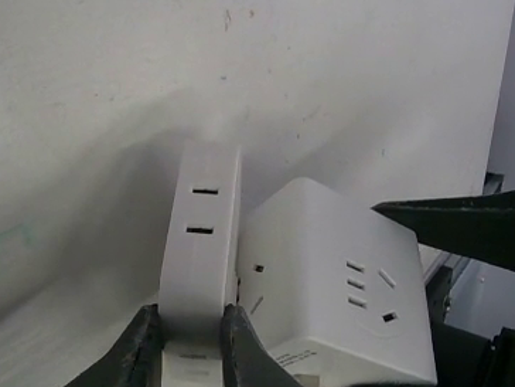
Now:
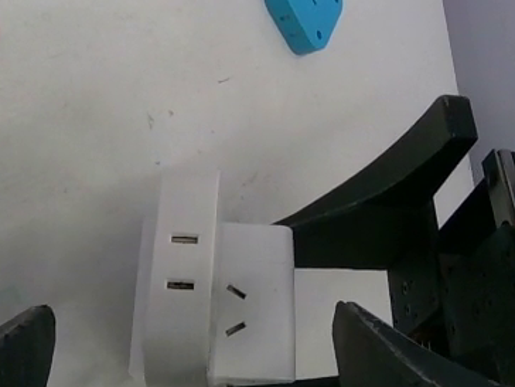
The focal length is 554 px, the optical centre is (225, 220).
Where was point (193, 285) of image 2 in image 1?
moved
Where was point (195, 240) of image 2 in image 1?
moved
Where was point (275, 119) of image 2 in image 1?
[351, 44]
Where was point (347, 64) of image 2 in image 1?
out of view
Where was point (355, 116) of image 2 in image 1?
[422, 56]
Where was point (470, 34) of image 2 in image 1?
out of view
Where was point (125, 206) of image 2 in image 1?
[176, 128]
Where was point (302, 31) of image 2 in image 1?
out of view
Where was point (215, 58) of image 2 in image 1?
out of view
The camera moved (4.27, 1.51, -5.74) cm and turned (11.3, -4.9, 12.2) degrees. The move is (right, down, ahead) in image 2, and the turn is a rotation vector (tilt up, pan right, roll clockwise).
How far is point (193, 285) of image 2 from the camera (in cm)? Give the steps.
Same point in image 1: it moved, so can't triangulate
Estimated depth ≈ 14.7 cm
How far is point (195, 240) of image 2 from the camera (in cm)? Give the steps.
Same point in image 1: it moved, so can't triangulate
Estimated depth ≈ 15.3 cm
